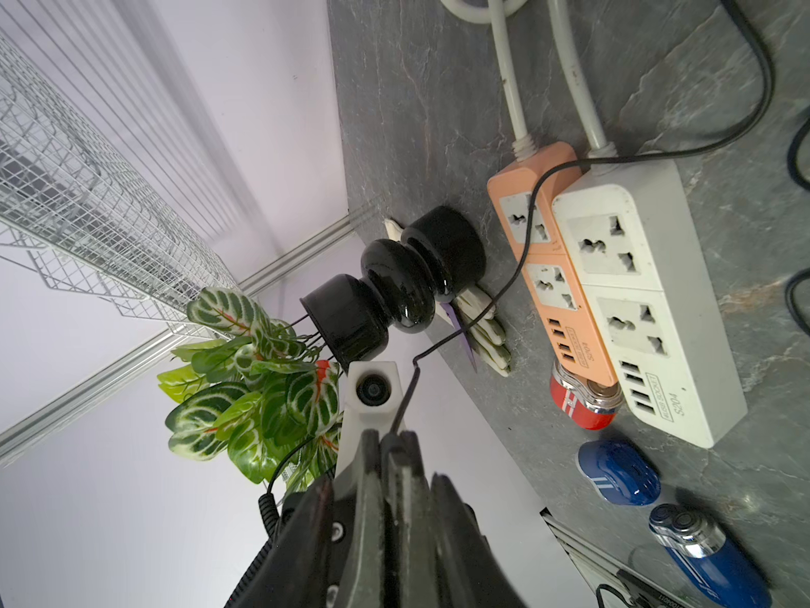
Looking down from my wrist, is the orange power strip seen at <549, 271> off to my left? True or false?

False

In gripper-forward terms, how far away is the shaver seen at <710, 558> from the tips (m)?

0.090 m

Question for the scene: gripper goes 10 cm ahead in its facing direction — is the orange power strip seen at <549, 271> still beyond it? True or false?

True

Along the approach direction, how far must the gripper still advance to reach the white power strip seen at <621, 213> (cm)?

10.5 cm

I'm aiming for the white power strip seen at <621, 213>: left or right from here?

Right

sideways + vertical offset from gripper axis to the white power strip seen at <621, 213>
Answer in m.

Right 0.115 m, up 0.048 m

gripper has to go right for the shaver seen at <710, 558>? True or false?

True

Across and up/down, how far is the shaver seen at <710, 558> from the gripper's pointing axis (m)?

Right 0.246 m, down 0.188 m

